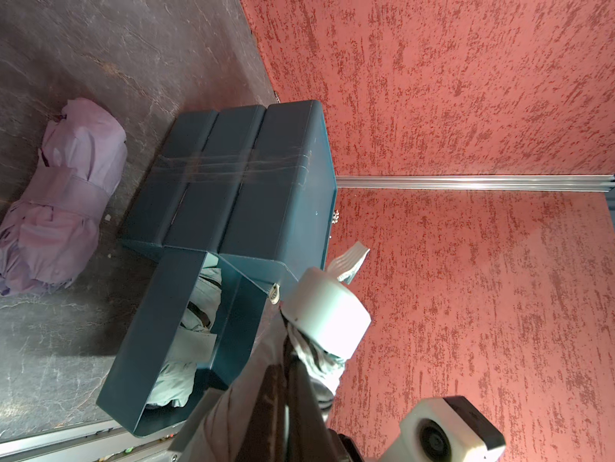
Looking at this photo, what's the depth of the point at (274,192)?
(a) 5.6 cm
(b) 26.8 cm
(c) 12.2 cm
b

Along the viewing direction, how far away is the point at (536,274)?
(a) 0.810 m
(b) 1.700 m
a

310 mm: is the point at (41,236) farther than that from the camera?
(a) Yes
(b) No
b

